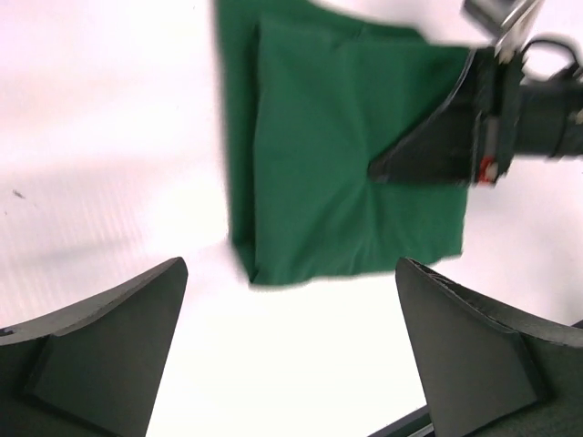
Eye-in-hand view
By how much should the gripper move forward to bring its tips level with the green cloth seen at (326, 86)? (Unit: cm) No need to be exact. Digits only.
18
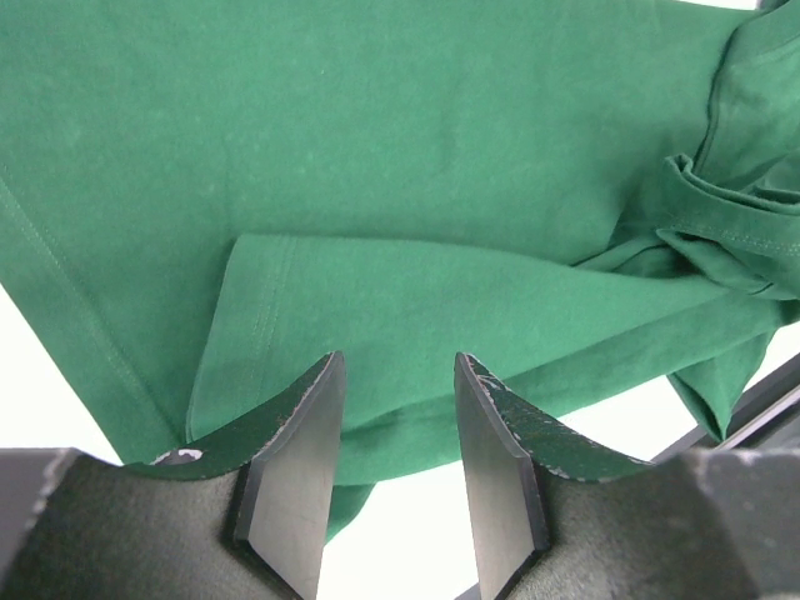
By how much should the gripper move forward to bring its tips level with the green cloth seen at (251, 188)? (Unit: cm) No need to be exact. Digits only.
9
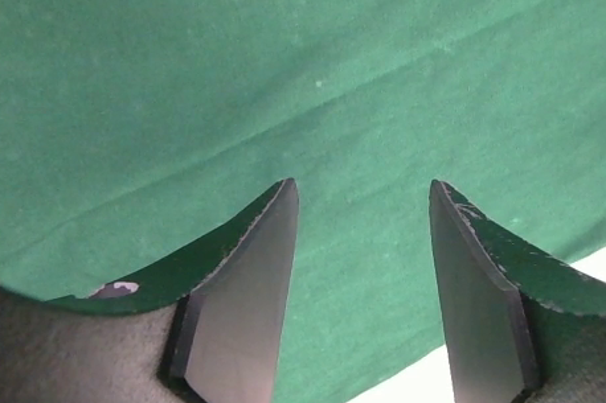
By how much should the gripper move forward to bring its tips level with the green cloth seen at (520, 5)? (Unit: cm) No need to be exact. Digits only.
10
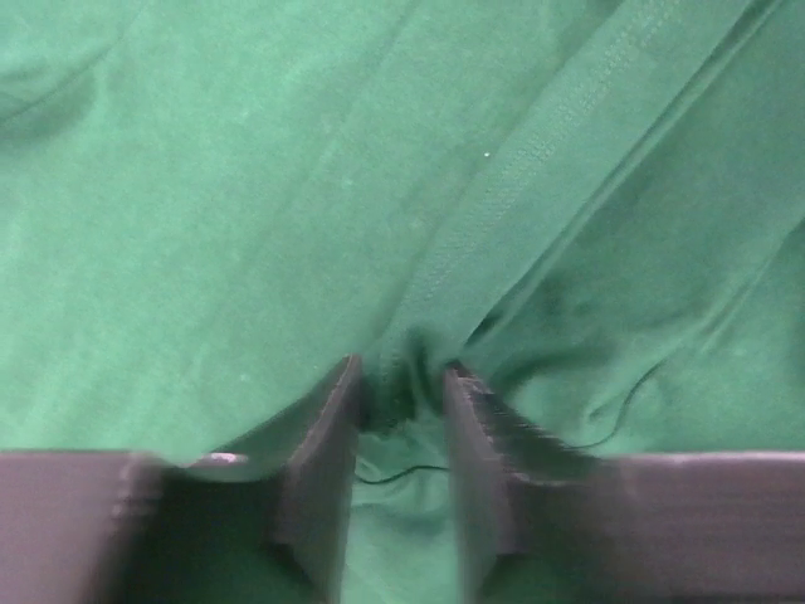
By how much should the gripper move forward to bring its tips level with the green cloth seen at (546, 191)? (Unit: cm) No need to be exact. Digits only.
4
